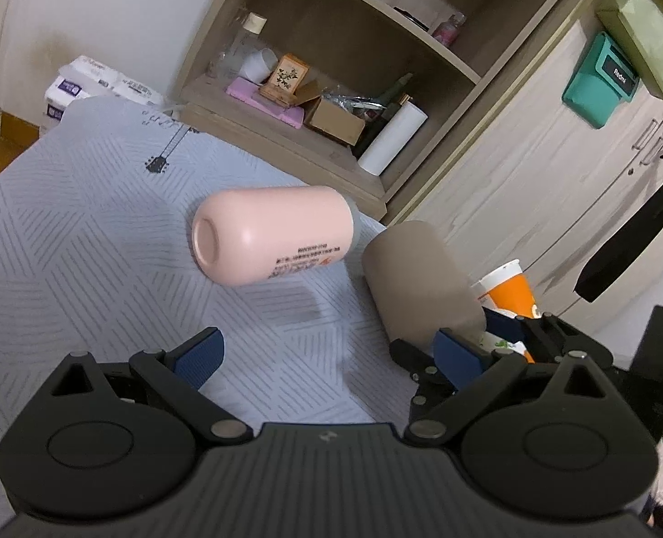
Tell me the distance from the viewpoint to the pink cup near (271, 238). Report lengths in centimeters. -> 19.3
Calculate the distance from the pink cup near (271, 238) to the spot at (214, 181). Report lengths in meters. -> 0.114
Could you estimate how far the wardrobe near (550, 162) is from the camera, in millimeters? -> 559
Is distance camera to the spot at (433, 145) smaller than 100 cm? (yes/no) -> Yes
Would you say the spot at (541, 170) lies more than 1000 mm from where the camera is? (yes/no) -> No
